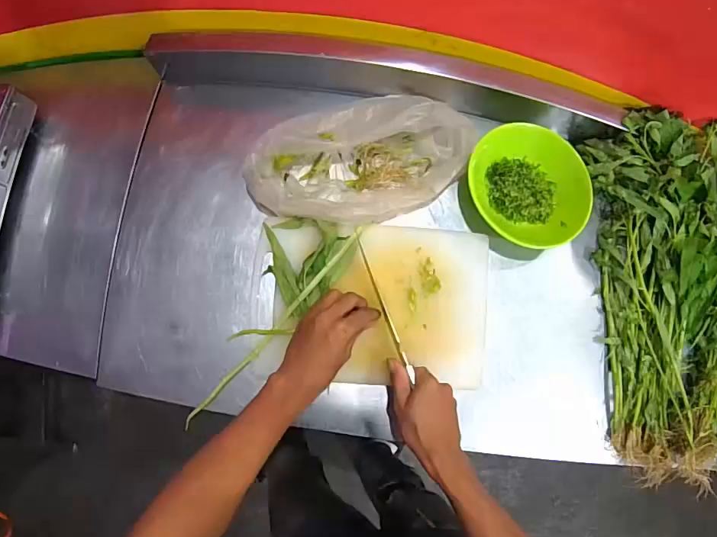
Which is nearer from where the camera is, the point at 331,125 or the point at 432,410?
the point at 432,410

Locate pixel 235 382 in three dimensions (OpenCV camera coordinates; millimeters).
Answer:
(-159, 142, 572)

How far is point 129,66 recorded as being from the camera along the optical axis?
660 mm

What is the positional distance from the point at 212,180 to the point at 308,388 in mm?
322

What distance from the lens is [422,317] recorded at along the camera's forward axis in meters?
0.594

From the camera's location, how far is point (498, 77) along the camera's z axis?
1.911ft

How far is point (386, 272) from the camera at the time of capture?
60.3 cm

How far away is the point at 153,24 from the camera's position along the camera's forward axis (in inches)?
21.88

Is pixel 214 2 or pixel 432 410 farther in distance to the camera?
pixel 214 2

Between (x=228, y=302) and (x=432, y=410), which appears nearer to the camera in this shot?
(x=432, y=410)

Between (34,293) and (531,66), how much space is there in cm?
79.2

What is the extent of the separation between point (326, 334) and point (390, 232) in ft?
0.591

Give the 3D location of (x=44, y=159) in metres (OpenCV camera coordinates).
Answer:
(-0.524, -0.206, 0.646)

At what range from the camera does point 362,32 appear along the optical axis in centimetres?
56.9

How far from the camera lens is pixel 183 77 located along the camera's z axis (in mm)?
648

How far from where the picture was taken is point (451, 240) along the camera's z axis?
615 millimetres

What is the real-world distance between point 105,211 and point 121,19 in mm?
296

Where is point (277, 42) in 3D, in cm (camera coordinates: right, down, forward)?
(-11.2, -31.8, 59.0)

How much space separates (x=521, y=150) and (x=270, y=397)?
1.553 feet

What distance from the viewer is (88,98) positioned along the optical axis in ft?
2.160

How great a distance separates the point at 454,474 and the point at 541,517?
125.6cm
